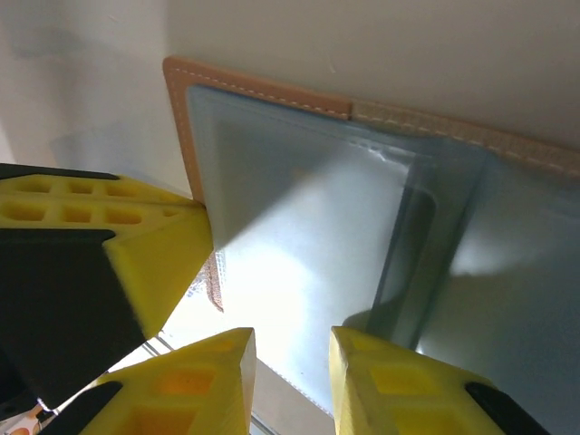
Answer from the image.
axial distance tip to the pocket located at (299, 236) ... 0.014 m
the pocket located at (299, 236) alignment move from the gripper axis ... 0.001 m right, then 0.025 m up
